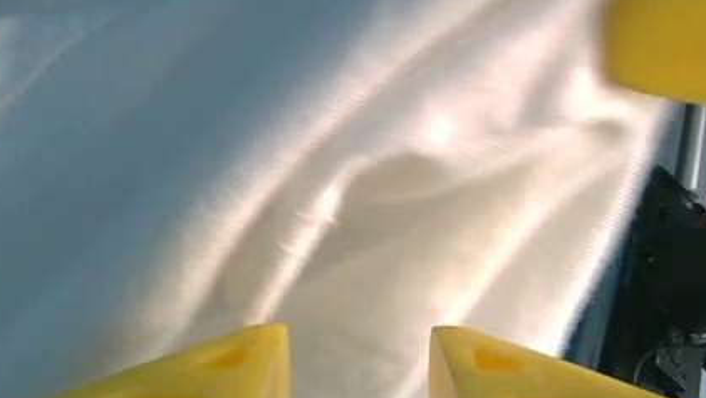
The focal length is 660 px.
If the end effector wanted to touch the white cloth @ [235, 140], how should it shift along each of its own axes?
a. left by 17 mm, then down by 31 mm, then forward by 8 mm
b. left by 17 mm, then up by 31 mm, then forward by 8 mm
b.
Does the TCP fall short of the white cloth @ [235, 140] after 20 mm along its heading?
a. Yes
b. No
b.
